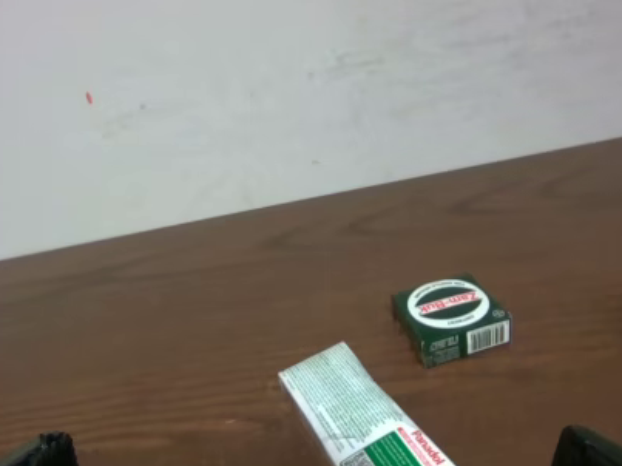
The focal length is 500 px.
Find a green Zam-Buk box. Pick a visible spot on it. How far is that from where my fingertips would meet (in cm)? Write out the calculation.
Where the fingertips would meet: pixel (297, 454), depth ≈ 9.5 cm
Green Zam-Buk box: pixel (456, 321), depth ≈ 33.5 cm
Forward = object depth − fingertip depth = 33.5 − 9.5 = 24.0 cm
Right of the fingertips ≈ 10.3 cm
Down from the fingertips ≈ -0.4 cm
Distance = √(forward² + right² + down²) = √(24.0² + 10.3² + (-0.4)²) = 26.1 cm
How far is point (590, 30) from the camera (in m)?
0.524
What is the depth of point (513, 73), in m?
0.545
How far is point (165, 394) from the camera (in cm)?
36.7
